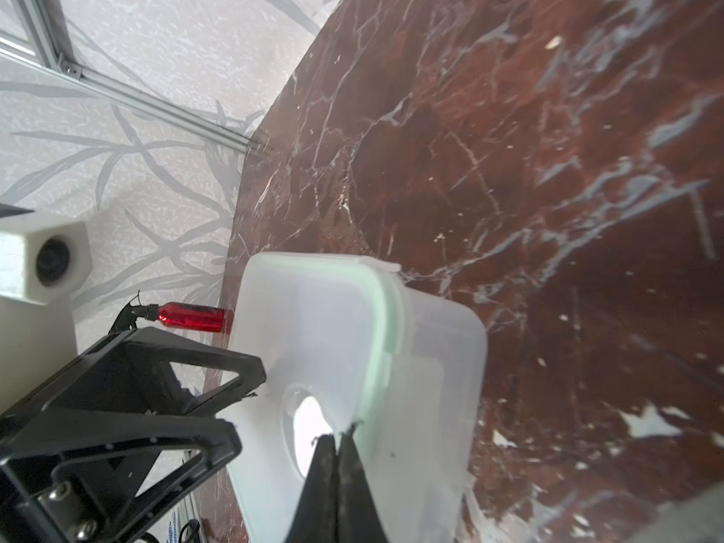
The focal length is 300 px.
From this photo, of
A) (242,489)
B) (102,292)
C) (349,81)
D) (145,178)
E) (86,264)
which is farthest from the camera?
(145,178)

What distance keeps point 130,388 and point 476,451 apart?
0.607 feet

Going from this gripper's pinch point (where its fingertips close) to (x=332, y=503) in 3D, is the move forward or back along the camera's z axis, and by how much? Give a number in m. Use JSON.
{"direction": "back", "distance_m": 0.027}

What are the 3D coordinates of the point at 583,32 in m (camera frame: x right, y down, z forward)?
(0.096, -0.097, 0.144)

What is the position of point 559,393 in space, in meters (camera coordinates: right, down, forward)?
(0.075, 0.044, 0.126)

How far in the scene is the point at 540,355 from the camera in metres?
0.133

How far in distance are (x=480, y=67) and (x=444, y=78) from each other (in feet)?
0.093

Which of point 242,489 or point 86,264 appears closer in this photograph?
point 86,264

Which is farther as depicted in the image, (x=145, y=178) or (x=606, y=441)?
(x=145, y=178)

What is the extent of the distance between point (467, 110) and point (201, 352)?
20.3cm

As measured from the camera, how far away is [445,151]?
0.197 meters

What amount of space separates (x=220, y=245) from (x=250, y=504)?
2.280 ft

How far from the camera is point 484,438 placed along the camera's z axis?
0.472 feet

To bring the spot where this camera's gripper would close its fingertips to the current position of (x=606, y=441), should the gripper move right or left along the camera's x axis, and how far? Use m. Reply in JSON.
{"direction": "right", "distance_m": 0.091}

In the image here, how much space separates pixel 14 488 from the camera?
0.345ft

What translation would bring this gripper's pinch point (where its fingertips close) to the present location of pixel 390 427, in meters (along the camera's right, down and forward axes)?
(0.018, -0.002, 0.010)

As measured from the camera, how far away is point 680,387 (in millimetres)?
102

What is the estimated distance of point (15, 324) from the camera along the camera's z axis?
115 mm

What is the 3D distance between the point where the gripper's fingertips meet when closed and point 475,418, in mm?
83

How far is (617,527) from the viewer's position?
10.6cm

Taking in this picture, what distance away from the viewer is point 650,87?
122 millimetres

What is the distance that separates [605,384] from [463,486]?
7.5 centimetres

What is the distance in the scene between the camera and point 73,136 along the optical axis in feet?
1.935

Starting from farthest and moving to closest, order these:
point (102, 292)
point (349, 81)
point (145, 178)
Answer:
1. point (145, 178)
2. point (102, 292)
3. point (349, 81)

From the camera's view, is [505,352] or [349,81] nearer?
[505,352]

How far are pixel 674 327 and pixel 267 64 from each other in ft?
2.103

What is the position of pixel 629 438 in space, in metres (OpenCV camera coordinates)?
(0.086, 0.051, 0.108)
